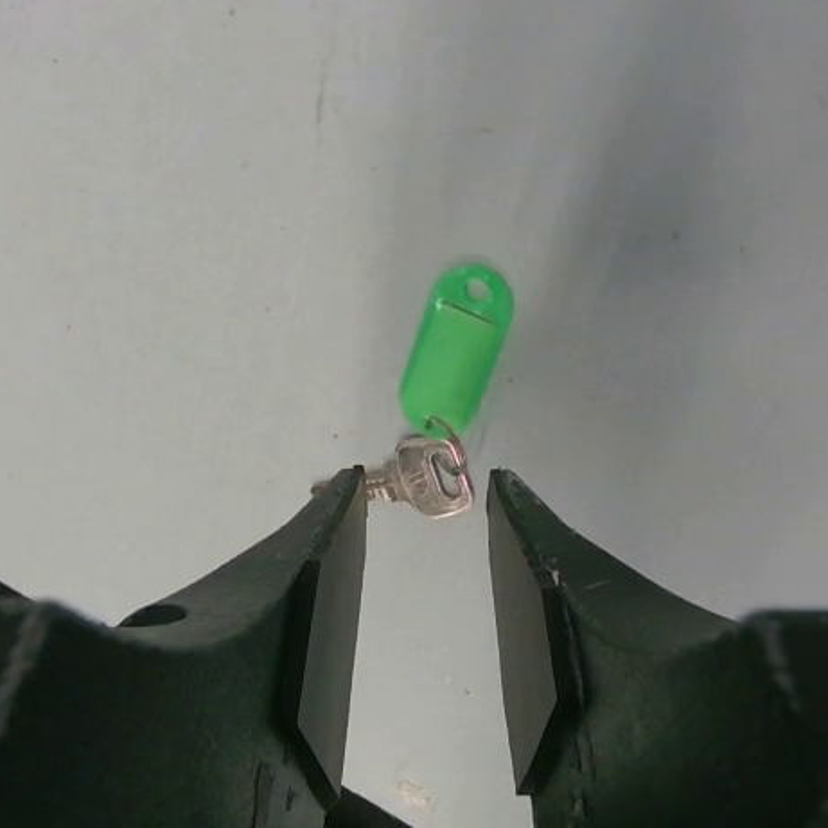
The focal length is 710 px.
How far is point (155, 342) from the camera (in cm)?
22.7
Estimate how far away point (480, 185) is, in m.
0.174
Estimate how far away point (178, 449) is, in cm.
23.7
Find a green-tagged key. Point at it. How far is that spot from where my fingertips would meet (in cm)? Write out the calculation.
Where the fingertips would meet: pixel (426, 481), depth ≈ 14.9 cm
Green-tagged key: pixel (466, 320), depth ≈ 18.4 cm
Forward = object depth - fingertip depth = 18.4 - 14.9 = 3.5 cm
Right of the fingertips ≈ 1.0 cm
Down from the fingertips ≈ -3.8 cm
Total distance = sqrt(forward^2 + right^2 + down^2) = sqrt(3.5^2 + 1.0^2 + (-3.8)^2) = 5.3 cm
